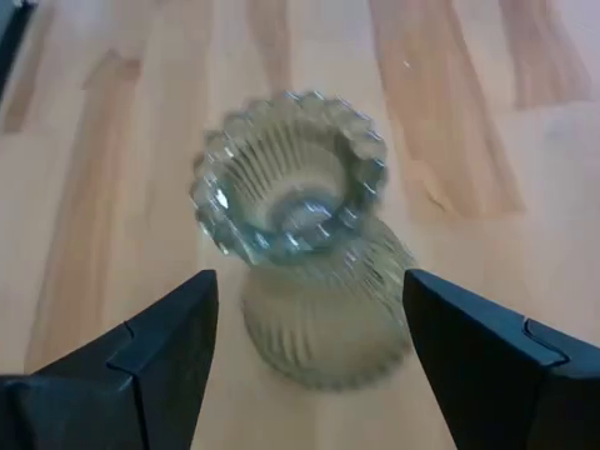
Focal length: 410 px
point (10, 20) depth estimate: 28.4cm
line length point (49, 99) to point (70, 49): 4.3cm
point (490, 310) range from camera: 8.2cm
